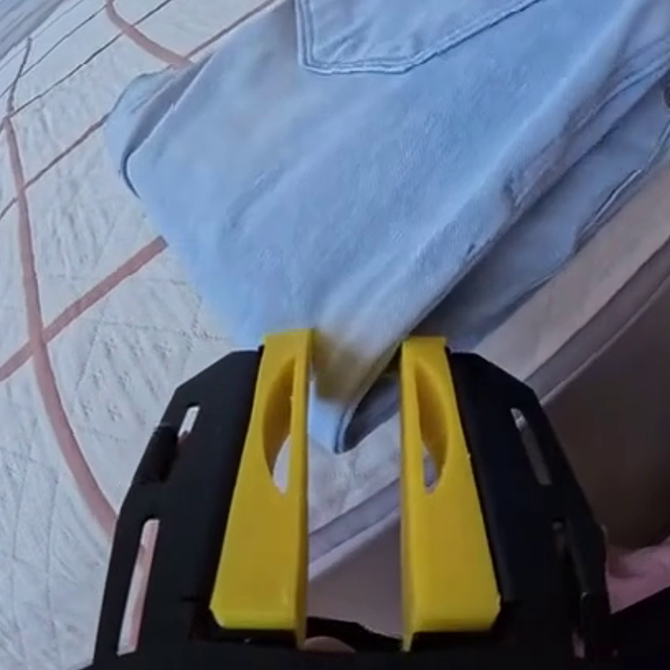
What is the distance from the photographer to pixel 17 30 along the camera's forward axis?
931 millimetres

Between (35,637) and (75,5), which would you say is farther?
(75,5)

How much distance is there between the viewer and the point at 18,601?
9.50 inches

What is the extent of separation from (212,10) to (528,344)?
1.650 ft

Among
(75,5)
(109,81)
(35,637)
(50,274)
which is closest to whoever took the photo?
(35,637)

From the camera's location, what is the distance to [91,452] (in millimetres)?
251

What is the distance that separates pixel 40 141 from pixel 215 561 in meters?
0.57

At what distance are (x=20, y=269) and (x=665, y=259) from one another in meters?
0.51

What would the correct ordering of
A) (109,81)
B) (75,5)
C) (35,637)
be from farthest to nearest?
1. (75,5)
2. (109,81)
3. (35,637)

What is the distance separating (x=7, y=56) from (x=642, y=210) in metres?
1.23

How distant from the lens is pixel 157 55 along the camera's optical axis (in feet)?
1.45

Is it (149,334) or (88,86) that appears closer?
(149,334)

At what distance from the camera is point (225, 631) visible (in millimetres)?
61

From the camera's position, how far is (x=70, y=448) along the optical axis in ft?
0.84

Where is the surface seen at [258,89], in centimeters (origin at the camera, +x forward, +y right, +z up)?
(25.0, -4.5, 14.5)

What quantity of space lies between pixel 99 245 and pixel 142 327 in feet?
0.31

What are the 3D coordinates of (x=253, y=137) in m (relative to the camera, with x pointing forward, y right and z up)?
(0.239, -0.045, 0.108)

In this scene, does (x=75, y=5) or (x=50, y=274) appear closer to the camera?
(x=50, y=274)

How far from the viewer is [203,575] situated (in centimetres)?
6.6

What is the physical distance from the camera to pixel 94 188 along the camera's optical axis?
1.153 ft

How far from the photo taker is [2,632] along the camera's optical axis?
242 mm

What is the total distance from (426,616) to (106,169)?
0.41 m

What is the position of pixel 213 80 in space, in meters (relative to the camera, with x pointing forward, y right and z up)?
(0.259, -0.075, 0.159)
